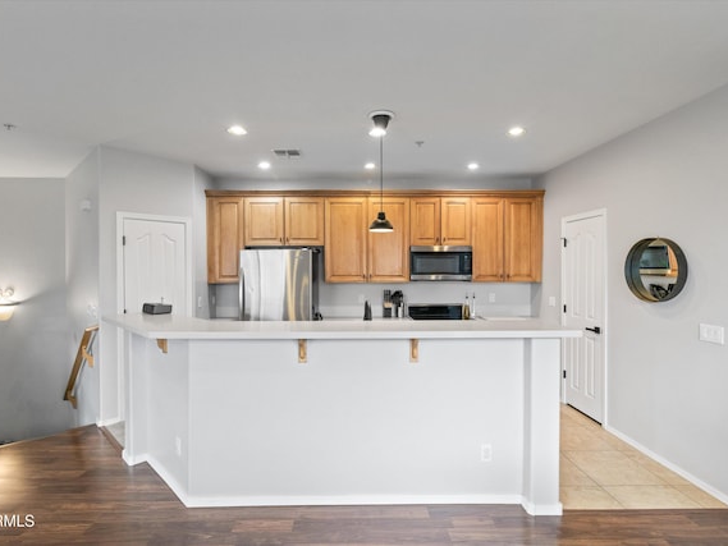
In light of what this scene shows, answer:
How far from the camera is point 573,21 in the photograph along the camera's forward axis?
6.77ft

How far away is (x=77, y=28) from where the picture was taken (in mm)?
2056

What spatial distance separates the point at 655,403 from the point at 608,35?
9.16 feet

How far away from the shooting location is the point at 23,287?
5340 mm

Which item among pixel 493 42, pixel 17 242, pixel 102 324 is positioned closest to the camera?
pixel 493 42

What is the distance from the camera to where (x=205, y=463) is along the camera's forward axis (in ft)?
8.67

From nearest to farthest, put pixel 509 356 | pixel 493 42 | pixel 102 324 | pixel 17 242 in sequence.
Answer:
pixel 493 42 → pixel 509 356 → pixel 102 324 → pixel 17 242

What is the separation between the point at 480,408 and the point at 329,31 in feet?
7.70

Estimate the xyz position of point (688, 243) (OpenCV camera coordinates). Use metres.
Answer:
(2.35, -0.21, 3.12)

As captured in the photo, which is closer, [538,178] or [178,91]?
[178,91]

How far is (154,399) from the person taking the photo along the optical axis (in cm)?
309

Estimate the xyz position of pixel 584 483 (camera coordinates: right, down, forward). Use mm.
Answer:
(1557, 1497, 3032)

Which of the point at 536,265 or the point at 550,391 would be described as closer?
the point at 550,391

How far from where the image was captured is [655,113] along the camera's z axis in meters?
3.31

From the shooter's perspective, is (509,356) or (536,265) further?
(536,265)

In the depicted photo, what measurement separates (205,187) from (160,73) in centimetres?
264

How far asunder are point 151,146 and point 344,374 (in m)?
3.01

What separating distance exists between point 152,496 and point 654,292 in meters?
3.98

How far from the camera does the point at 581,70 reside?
8.45 ft

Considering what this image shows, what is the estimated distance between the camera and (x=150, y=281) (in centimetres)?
440

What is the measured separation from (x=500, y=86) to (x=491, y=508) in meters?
2.70

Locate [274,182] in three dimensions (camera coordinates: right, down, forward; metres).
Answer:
(-1.18, -1.19, 5.51)

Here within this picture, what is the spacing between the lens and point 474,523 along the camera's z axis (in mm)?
2485
